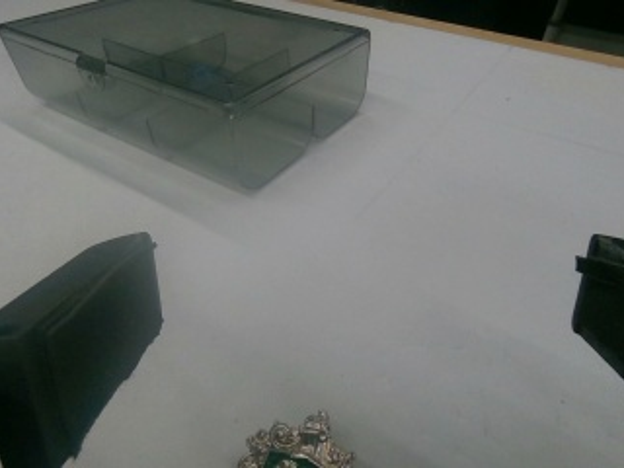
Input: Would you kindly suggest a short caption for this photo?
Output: Gripper view of a nearly clear workspace
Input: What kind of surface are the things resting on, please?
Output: A plain white tabletop
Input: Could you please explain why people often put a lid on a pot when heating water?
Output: A lid keeps the heat in, so the water boils sooner and less energy is used.
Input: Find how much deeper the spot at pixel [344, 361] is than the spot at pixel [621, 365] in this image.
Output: About 7.0 centimetres
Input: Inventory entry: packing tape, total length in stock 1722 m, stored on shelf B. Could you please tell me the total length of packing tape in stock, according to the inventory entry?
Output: The total length of packing tape in stock is 1722 m.
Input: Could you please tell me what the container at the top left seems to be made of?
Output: It seems to be made of see-through, grey-tinted plastic.
